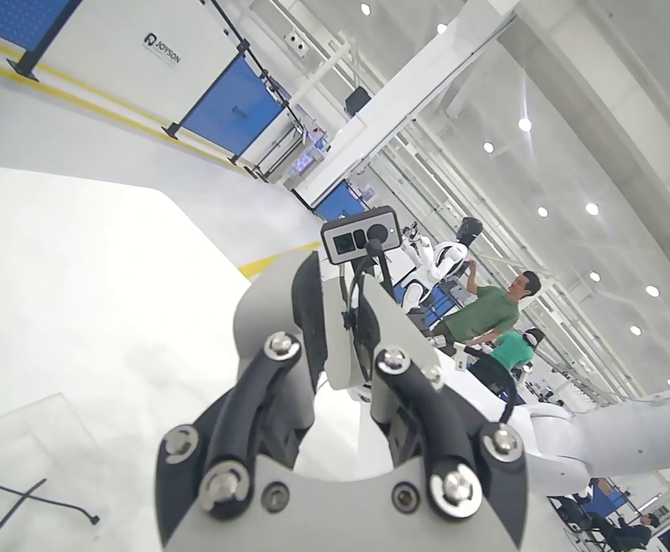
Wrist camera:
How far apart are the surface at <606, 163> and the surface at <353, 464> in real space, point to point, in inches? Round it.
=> 203 inches
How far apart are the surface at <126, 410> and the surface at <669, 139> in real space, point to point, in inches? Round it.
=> 196 inches
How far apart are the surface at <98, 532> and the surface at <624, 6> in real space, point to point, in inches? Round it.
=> 179 inches
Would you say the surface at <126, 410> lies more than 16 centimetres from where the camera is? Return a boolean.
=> true
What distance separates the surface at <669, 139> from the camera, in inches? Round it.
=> 119 inches
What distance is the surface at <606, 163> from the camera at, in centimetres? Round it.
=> 381 centimetres
